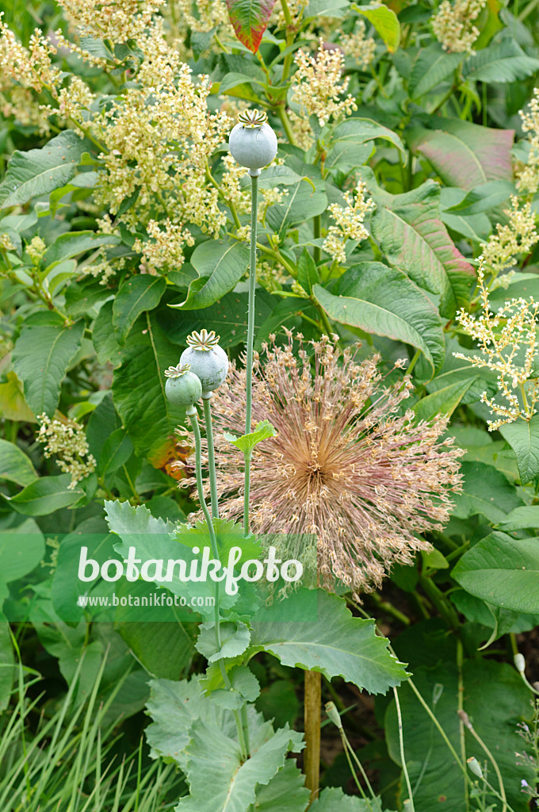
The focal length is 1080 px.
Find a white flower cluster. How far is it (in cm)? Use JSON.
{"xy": [322, 83], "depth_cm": 114.3}
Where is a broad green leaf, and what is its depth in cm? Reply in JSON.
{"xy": [330, 643], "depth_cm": 98.2}
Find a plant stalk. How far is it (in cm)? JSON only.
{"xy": [250, 341], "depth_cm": 87.1}
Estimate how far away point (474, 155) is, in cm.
143.2
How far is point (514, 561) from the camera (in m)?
1.078
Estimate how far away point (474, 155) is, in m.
1.435
